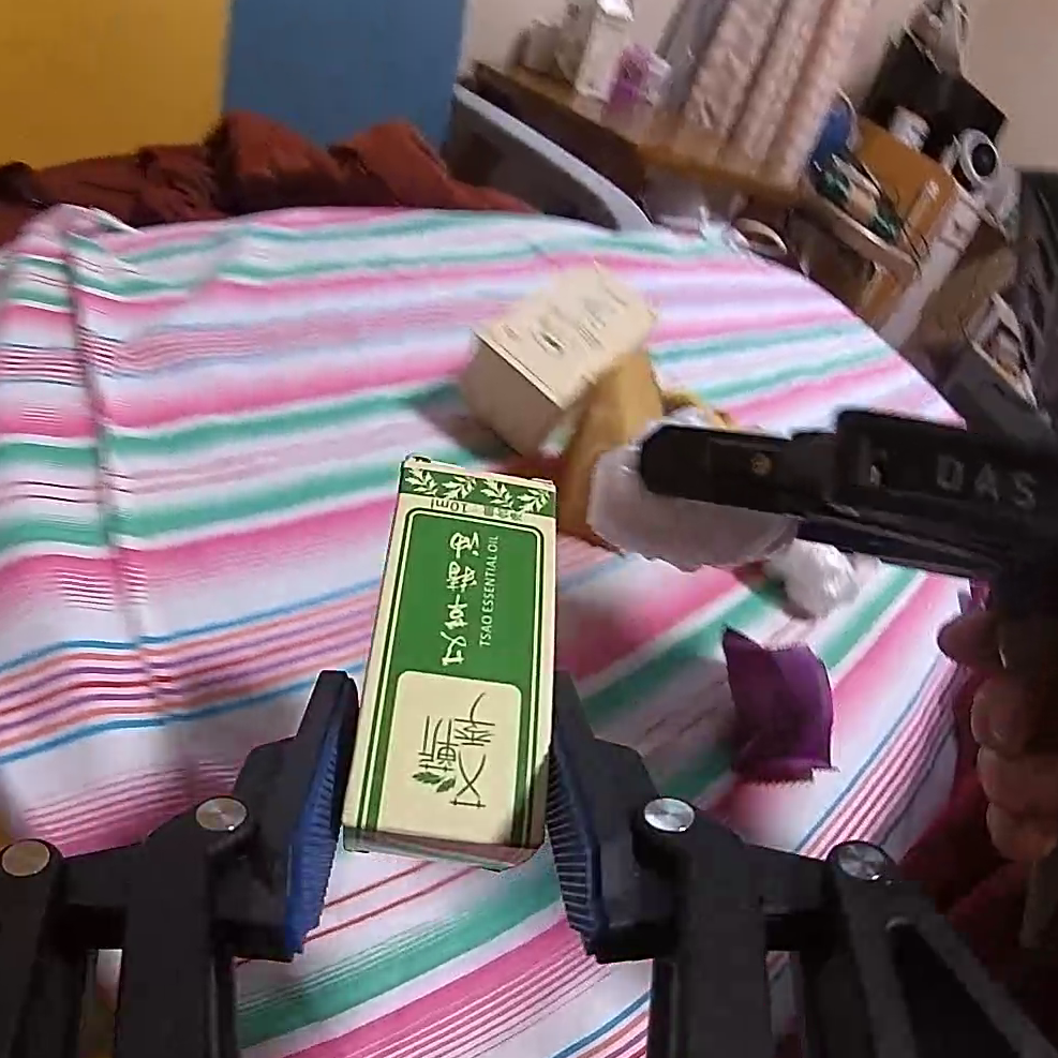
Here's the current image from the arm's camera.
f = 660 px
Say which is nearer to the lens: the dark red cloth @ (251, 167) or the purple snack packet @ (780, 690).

The purple snack packet.

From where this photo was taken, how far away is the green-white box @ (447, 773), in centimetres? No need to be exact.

10 centimetres.

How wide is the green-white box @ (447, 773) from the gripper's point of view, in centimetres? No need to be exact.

3 centimetres.

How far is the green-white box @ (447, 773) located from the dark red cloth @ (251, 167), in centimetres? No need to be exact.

68 centimetres.

